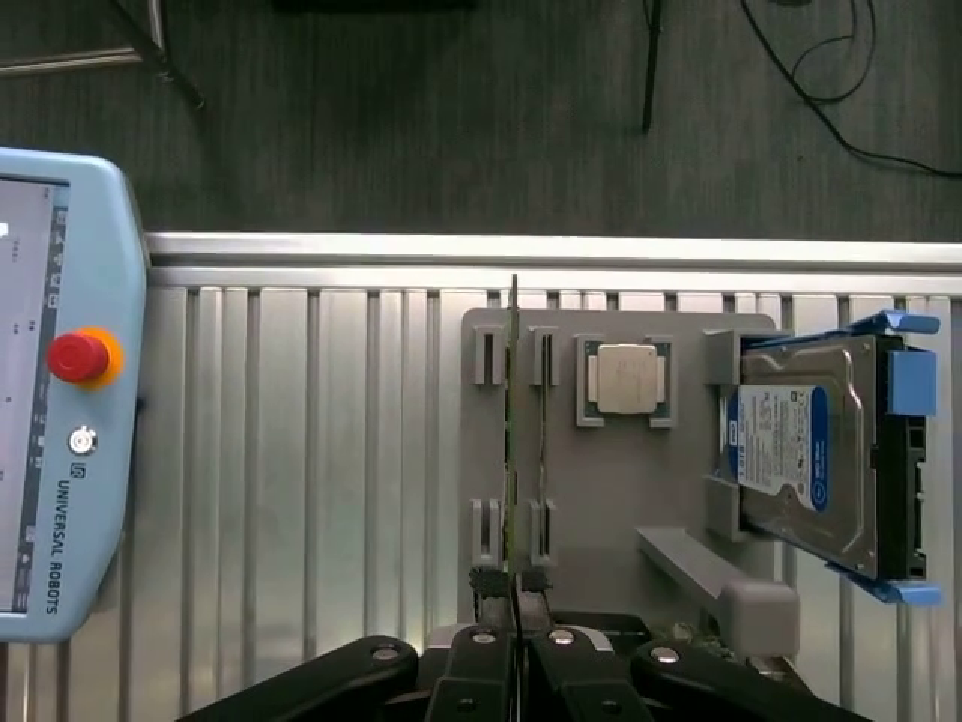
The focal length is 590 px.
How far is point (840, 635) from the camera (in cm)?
39.6
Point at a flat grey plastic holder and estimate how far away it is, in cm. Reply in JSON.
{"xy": [602, 498], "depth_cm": 38.4}
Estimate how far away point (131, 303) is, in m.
0.36
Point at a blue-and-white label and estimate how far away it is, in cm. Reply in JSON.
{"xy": [812, 453], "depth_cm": 28.1}
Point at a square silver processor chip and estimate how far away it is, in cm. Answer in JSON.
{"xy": [627, 378], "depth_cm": 37.4}
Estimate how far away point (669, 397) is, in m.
0.38
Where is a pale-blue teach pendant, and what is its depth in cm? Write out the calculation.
Location: (60, 391)
Endpoints: (73, 155), (73, 632)
Span in pixels = 632 - 155 = 477 px
True span: about 28.9 cm
Depth = focal length * true span / span in pixels = 590 * 28.9 / 477 = 35.7 cm
